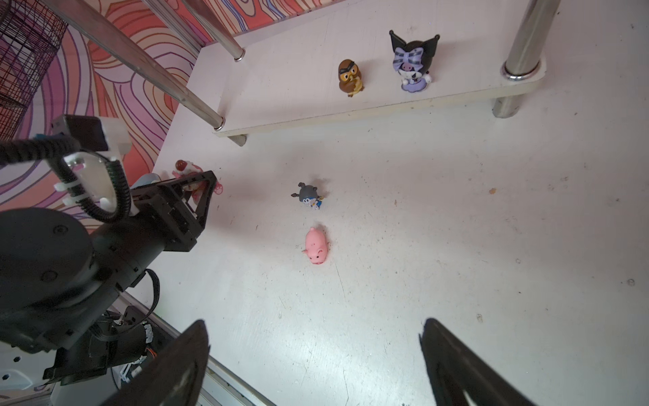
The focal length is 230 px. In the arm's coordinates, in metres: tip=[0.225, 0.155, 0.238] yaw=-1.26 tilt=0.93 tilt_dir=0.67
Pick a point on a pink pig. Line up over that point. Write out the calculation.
Pink pig: pixel (316, 249)
Spot straight below the gripper: (391, 313)
Error right in the picture ≈ -0.094 m
Error up in the picture ≈ 0.079 m
Picture right, in the arm's axes = (cos(yaw), sin(yaw)) = (cos(-1.26), sin(-1.26)) = (0.306, -0.952)
Picture up, in the arm's axes = (-sin(yaw), cos(yaw)) = (0.952, 0.306)
Move = error right · picture right + error up · picture up = -0.094 · (0.306, -0.952) + 0.079 · (0.952, 0.306) = (0.046, 0.114) m
Target = tip + move = (0.225, 0.155) + (0.046, 0.114) = (0.271, 0.269) m
Length of the move = √(0.046² + 0.114²) = 0.123 m
Lined up before the move (within 0.02 m)? 0.123 ≥ 0.02, so no
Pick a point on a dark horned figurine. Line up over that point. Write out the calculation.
Dark horned figurine: pixel (413, 65)
Spot straight below the gripper: (391, 313)
Error right in the picture ≈ 0.066 m
Error up in the picture ≈ 0.234 m
Picture right, in the arm's axes = (cos(yaw), sin(yaw)) = (cos(-1.26), sin(-1.26)) = (0.306, -0.952)
Picture up, in the arm's axes = (-sin(yaw), cos(yaw)) = (0.952, 0.306)
Move = error right · picture right + error up · picture up = 0.066 · (0.306, -0.952) + 0.234 · (0.952, 0.306) = (0.243, 0.009) m
Target = tip + move = (0.225, 0.155) + (0.243, 0.009) = (0.468, 0.164) m
Length of the move = √(0.243² + 0.009²) = 0.243 m
Lined up before the move (within 0.02 m)? 0.243 ≥ 0.02, so no
